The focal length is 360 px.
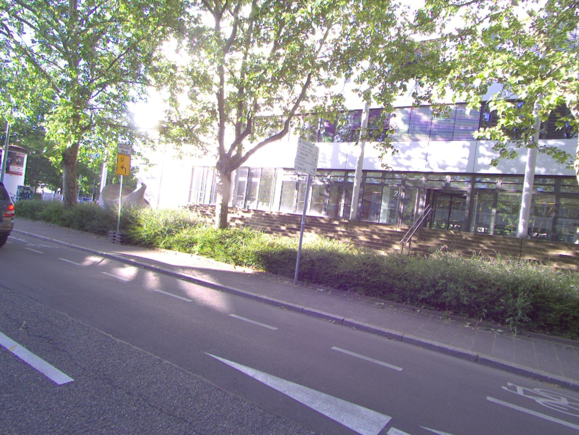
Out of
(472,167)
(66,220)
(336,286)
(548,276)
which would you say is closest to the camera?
(548,276)

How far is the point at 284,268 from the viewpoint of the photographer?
32.0 feet

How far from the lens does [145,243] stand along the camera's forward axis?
12718mm

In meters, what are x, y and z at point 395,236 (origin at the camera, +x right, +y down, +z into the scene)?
(4.77, 0.84, 15.92)

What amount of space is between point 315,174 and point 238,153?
3.57 meters

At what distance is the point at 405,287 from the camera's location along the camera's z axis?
7973mm

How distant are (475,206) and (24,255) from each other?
63.7 ft

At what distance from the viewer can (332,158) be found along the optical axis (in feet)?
77.5

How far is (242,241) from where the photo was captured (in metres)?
11.1

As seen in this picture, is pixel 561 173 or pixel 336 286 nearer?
pixel 336 286

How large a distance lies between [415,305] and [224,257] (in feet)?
18.6

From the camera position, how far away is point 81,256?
33.6 ft

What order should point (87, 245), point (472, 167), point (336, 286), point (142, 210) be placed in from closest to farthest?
point (336, 286) → point (87, 245) → point (142, 210) → point (472, 167)

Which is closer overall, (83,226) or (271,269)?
(271,269)

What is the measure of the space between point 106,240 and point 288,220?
8938 millimetres

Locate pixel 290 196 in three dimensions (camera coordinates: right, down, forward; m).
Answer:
(0.09, -1.52, 26.63)

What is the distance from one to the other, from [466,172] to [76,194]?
20023 mm

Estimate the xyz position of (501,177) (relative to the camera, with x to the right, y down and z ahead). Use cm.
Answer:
(1107, -200, 1845)

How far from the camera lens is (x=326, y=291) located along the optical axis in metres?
8.85

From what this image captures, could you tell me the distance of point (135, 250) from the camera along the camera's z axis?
12.1 metres

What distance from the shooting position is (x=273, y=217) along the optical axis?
2001 cm

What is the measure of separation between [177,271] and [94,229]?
745 centimetres

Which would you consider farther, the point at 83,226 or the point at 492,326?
the point at 83,226
